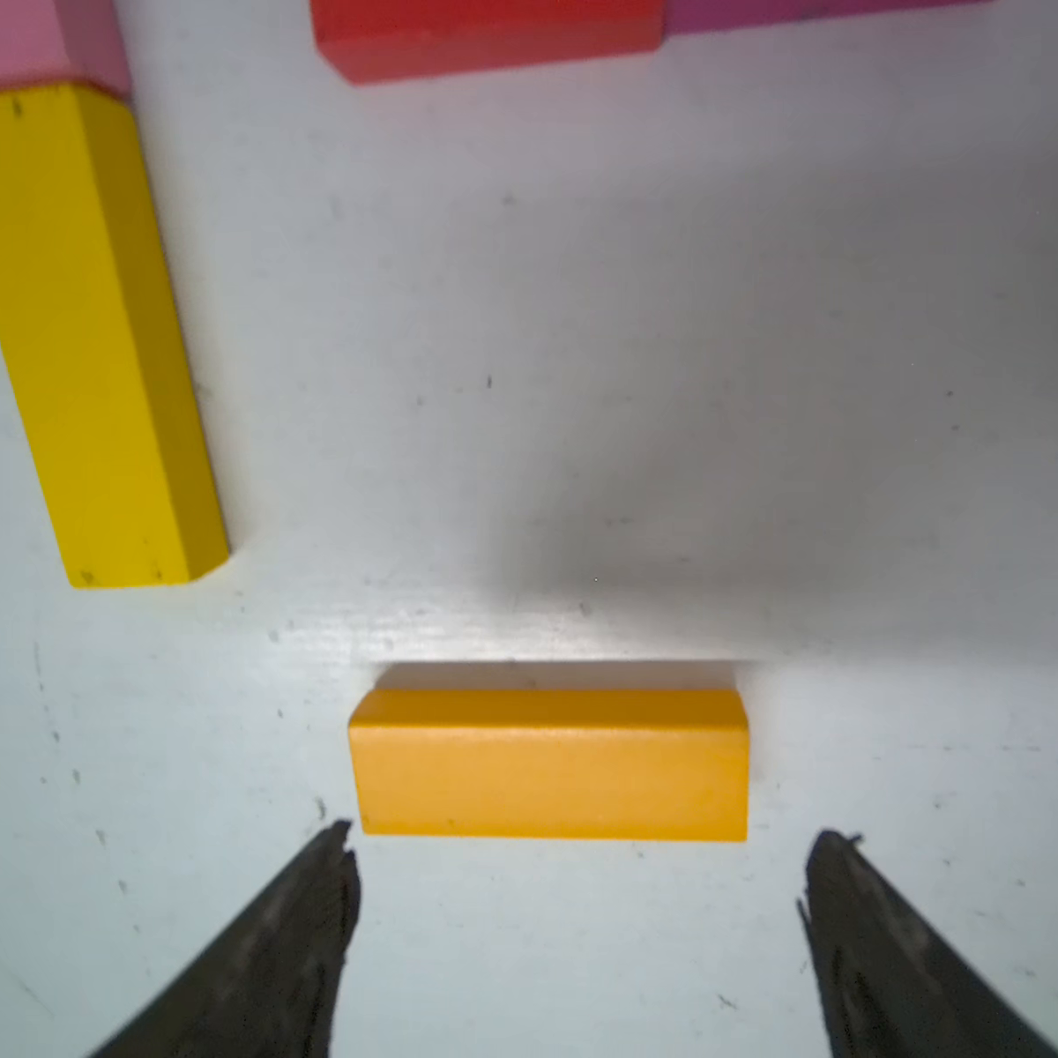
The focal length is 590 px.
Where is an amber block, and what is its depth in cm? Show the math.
Pixel: (549, 763)
Edges: (353, 765), (748, 765)
Apparent size = 748 - 353 = 395 px
True size ≈ 8.7 cm
Depth = focal length * true size / apparent size = 590 * 8.7 / 395 = 13.0 cm
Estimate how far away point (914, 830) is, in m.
0.146
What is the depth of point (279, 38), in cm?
11.3
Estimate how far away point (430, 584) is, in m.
0.139
